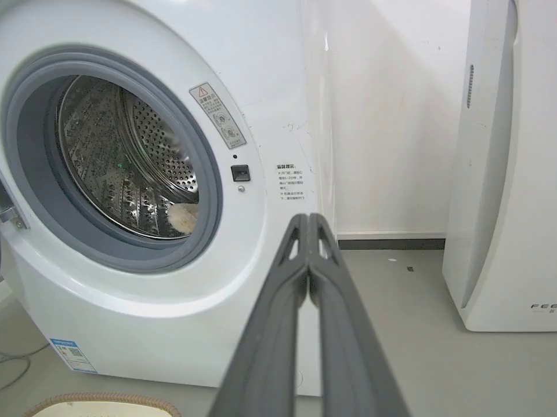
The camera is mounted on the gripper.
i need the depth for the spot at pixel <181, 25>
Looking through the camera, the spot at pixel <181, 25> is about 29.4 cm away.
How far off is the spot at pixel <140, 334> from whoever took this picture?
Seen from the camera, the spot at pixel <140, 334> lies at a depth of 55.4 cm.
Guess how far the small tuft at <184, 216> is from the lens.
The small tuft at <184, 216> appears at a camera distance of 55.8 cm.
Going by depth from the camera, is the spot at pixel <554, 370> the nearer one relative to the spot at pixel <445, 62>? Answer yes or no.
Yes.
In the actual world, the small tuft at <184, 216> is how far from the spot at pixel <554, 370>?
distance from the small tuft at <184, 216> to the spot at pixel <554, 370> is roughly 80.6 cm
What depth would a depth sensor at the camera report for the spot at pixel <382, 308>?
The camera is separated from the spot at pixel <382, 308> by 74.3 cm.
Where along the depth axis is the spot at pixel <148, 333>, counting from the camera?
In this image, the depth of the spot at pixel <148, 333> is roughly 54.7 cm.
